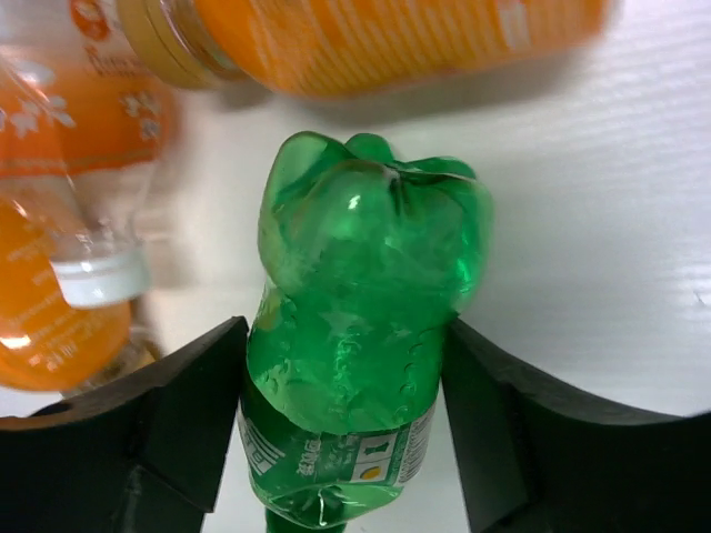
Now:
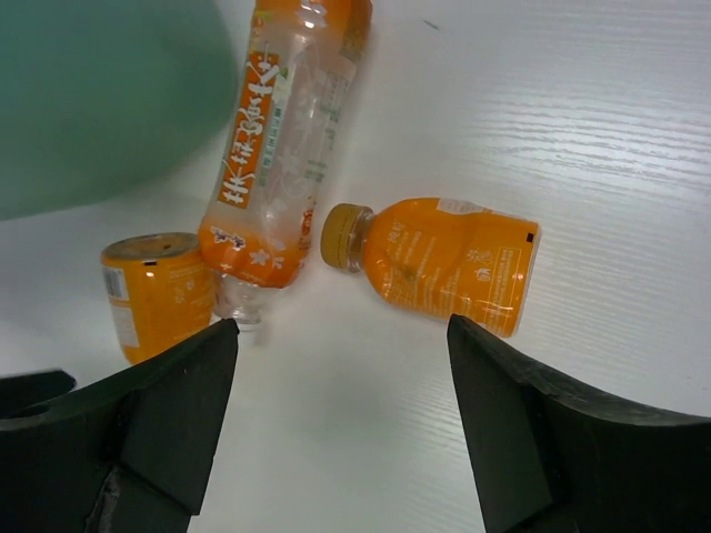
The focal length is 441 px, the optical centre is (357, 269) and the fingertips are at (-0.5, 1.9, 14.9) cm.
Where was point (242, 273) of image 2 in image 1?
[18, 165]
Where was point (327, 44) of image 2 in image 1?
out of view
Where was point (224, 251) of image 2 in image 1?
out of view
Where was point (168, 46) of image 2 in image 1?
out of view
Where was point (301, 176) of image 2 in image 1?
out of view
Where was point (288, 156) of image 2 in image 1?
out of view
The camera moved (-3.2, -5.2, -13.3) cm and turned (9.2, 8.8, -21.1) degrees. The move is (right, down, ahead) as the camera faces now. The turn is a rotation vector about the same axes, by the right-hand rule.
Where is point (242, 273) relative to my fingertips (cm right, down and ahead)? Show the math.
Same point in image 1: (18, 165)
Lens distortion: small
With the camera's turn undone = (18, 165) rotated by (-9.2, -8.8, 21.1) degrees = (-26, 92)
Shift in x = -26 − 242 = -268 px
Pixels from centre = -26 − 357 = -383 px
Depth = (focal length × move right − pixels from centre × move ahead) ÷ shift = (441 × (-3.2) − (-383) × (-13.3)) ÷ (-268) = (-1411.2 − 5093.9) ÷ (-268) = -6505.1 ÷ (-268) = 24.3 cm
Right of the camera = (x − centre x) × depth ÷ focal length = (242 − 357) × 24.3 ÷ 441 = -6.3 cm
Down from the camera = (y − centre y) × depth ÷ focal length = (273 − 269) × 24.3 ÷ 441 = 0.2 cm
Offset = (right, down, depth) − fingertips = (-6.3, 0.2, 24.3) − (-0.5, 1.9, 14.9) = (-5.8, -1.7, 9.4) cm
Between the fingers? no
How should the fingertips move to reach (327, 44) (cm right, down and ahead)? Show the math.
Same point in image 1: out of view, so can't triangulate
Depth by eye ≈ 22.5 cm
Right of the camera = (x − centre x) × depth ÷ focal length = (327 − 357) × 22.5 ÷ 441 = -1.5 cm
Down from the camera = (y − centre y) × depth ÷ focal length = (44 − 269) × 22.5 ÷ 441 = -11.5 cm
Offset = (right, down, depth) − fingertips = (-1.5, -11.5, 22.5) − (-0.5, 1.9, 14.9) = (-1.0, -13.4, 7.6) cm
Between the fingers? no
